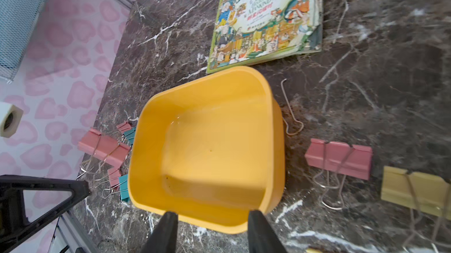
The real-world width of the pink clip located at (355, 167) is close to 27 millimeters.
Seen from the camera, the pink clip located at (355, 167) lies at a depth of 170 millimeters.
